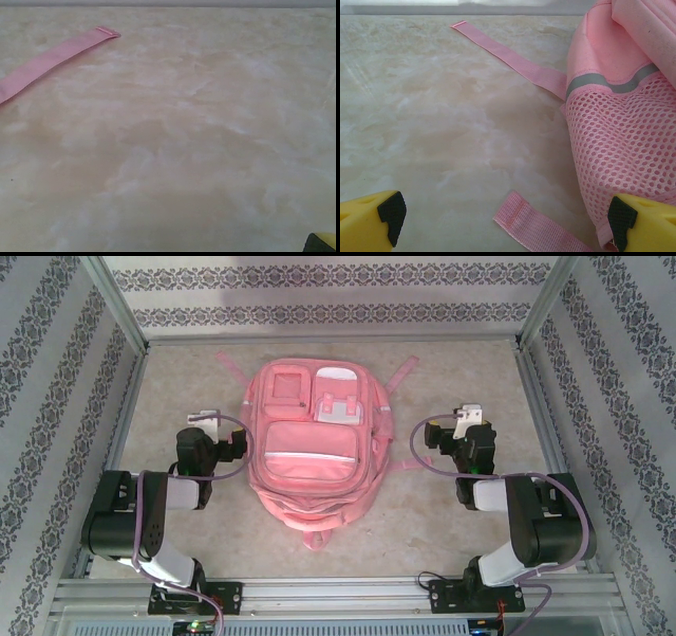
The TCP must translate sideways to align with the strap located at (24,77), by 117 mm left.
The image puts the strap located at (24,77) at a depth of 291 mm.
